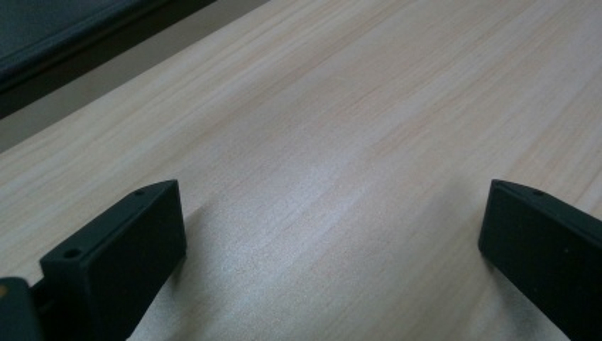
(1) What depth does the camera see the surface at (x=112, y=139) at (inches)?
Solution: 4.9 inches
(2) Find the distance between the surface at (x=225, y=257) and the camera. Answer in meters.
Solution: 0.104 meters
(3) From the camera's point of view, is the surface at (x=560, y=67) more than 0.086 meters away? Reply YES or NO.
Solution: YES
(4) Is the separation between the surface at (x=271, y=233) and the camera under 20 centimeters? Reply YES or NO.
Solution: YES
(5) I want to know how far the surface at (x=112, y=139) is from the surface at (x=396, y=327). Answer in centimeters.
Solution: 12.5 centimeters
